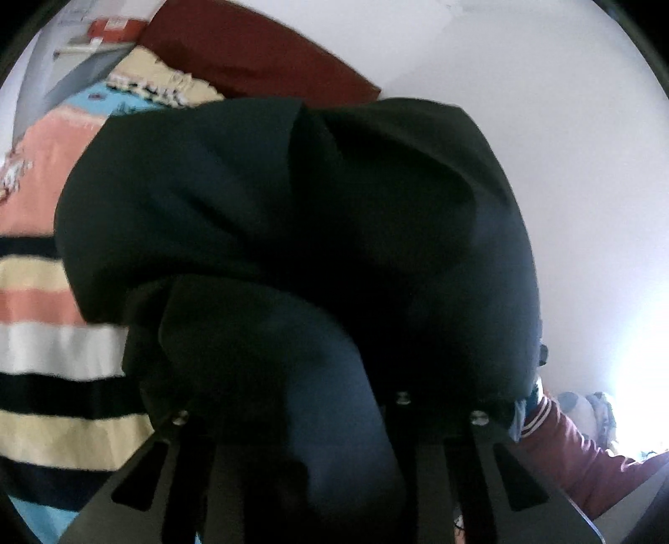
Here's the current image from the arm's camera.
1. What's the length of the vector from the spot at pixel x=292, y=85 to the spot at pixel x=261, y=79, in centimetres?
18.5
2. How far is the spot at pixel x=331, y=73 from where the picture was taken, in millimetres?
1137
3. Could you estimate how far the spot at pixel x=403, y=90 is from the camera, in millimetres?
1282
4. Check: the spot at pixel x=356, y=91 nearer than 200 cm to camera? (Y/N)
Y
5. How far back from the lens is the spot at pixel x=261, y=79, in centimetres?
99.8
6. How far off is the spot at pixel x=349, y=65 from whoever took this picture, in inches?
46.7
